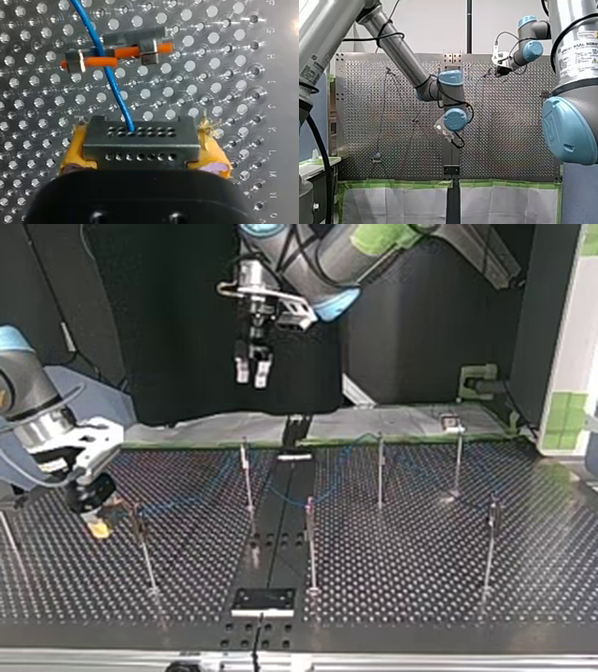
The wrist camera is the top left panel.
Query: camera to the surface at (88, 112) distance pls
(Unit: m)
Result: 0.289
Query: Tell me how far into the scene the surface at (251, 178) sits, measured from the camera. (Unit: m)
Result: 0.282
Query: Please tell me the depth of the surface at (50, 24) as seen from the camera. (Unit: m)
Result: 0.273
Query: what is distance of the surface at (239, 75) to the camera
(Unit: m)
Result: 0.262
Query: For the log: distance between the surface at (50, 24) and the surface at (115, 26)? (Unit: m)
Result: 0.058
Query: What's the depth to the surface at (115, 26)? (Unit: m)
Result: 0.266
